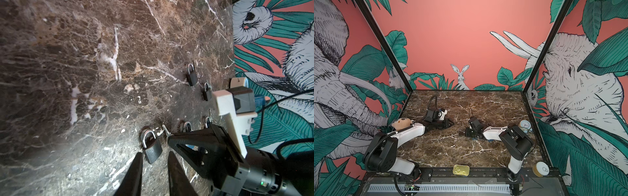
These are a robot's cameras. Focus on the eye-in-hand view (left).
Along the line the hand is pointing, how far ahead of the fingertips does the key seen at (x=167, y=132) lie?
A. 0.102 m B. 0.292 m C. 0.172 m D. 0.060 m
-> A
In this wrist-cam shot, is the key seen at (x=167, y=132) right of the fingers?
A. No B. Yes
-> B
